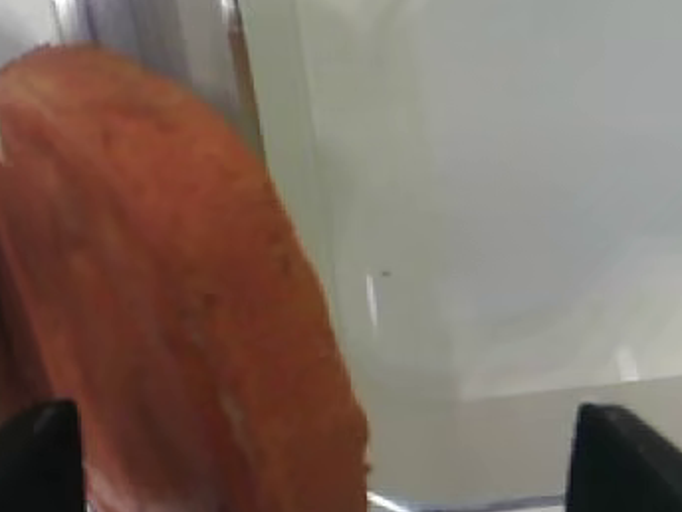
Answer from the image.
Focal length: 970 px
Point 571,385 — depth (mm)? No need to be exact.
213 millimeters.

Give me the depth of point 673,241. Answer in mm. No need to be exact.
198 millimeters.

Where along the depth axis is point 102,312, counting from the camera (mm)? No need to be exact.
129 millimeters.

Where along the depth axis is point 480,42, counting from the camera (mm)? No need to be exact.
180 millimeters.

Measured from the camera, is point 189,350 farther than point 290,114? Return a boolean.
False

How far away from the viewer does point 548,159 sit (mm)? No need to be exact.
190 millimeters.

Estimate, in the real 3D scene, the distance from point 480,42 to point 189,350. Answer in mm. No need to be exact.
96 millimeters.

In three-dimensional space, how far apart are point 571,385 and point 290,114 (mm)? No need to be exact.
86 millimeters.

